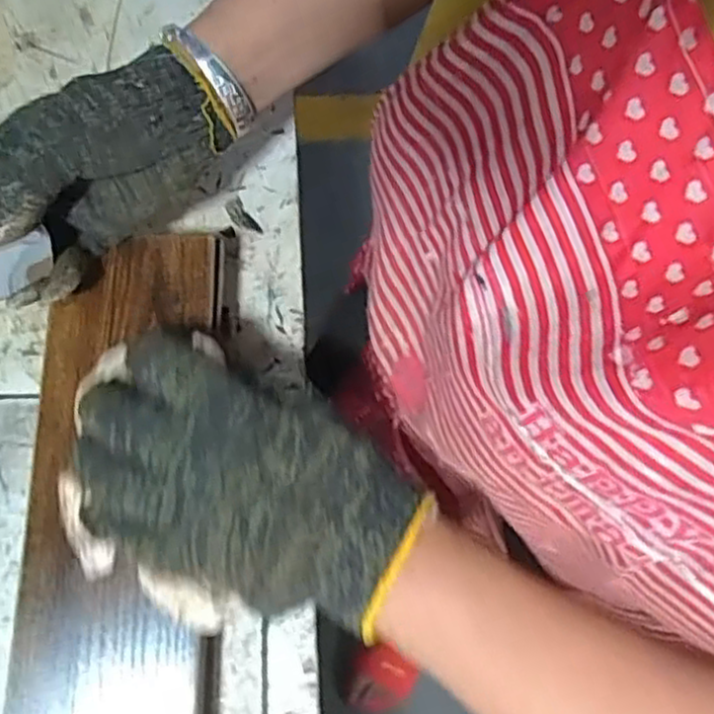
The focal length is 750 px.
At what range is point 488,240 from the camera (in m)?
0.251

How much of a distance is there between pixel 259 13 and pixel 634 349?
247 mm

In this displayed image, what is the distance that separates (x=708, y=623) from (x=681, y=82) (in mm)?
147

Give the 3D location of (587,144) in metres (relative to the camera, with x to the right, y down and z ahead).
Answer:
(0.063, -0.060, 0.214)

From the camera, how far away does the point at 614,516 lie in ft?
0.722

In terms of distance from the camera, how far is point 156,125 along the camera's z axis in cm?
32.8

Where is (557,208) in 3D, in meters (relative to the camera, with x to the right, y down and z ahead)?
(0.057, -0.044, 0.224)

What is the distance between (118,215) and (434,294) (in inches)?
6.85

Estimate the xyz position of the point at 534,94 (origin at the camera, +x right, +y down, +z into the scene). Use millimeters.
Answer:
(54, -81, 232)

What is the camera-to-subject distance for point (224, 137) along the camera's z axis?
0.358m

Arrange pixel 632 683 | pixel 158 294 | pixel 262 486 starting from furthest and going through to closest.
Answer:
1. pixel 158 294
2. pixel 262 486
3. pixel 632 683

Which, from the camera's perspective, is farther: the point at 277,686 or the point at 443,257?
the point at 277,686

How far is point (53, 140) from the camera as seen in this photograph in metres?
0.310

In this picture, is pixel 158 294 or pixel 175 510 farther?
pixel 158 294

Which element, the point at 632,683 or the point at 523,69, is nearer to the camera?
the point at 523,69

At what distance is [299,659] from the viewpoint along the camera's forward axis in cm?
40.6

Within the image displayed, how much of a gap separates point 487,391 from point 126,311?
220mm

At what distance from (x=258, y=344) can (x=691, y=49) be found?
300 millimetres

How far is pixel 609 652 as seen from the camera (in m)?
0.283

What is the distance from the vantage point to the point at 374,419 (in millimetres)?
462

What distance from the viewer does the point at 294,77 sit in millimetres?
370

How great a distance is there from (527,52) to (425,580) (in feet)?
0.641

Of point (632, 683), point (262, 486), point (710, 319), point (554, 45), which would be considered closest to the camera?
point (710, 319)
